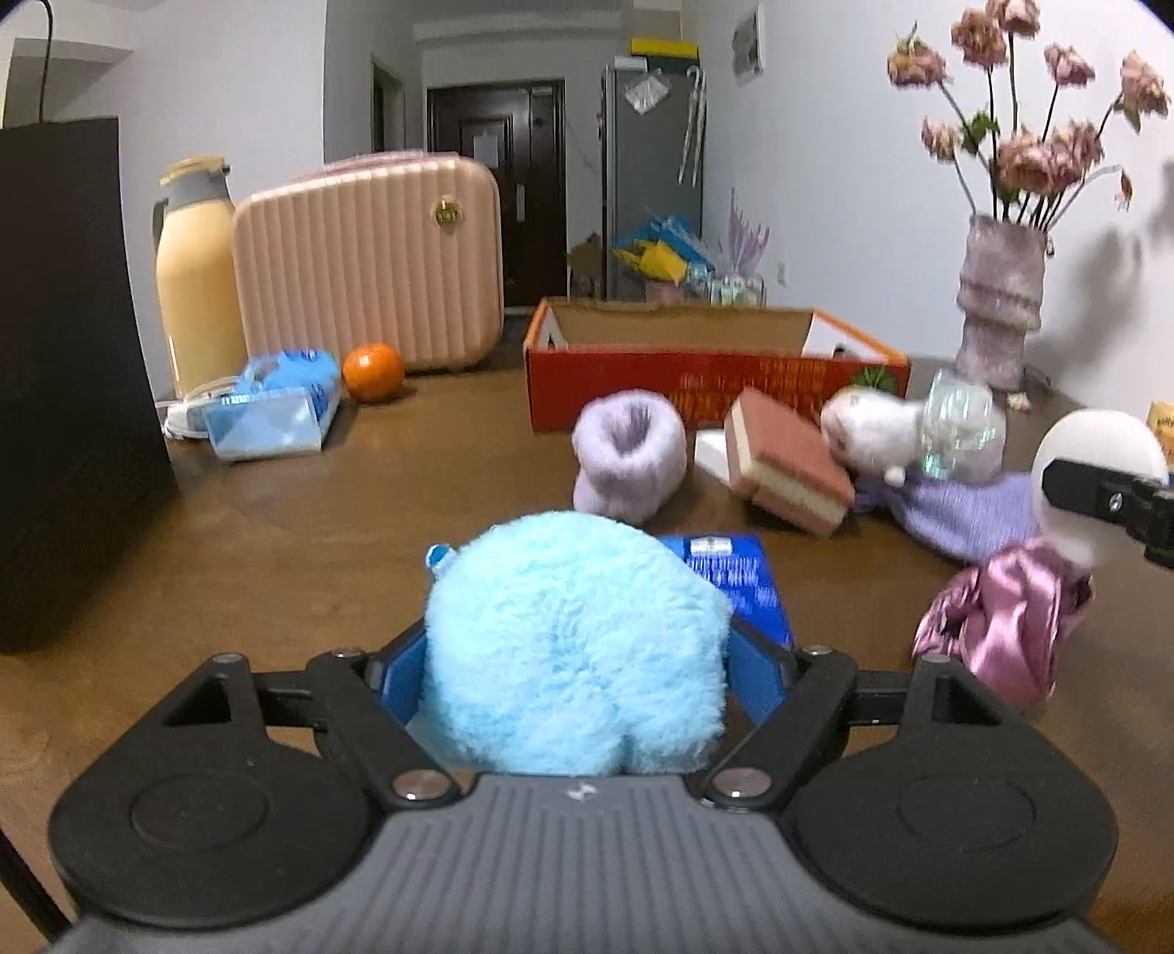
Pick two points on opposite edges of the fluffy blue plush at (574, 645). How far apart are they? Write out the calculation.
Physical size ≈ 7.2 cm
Edge pixels: (427, 634), (722, 657)
Size in the image = √((722 − 427)² + (657 − 634)²) = 296 px
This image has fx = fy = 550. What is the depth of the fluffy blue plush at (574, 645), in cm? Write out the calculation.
Depth = focal length × physical size / size in the image = 550 × 7.2 / 296 = 13.4 cm
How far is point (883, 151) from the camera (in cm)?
106.0
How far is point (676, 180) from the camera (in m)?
2.725
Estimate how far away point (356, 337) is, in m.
0.545
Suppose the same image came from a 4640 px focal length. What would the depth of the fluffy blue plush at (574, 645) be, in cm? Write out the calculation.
Depth = focal length × physical size / size in the image = 4640 × 7.2 / 296 = 112.9 cm
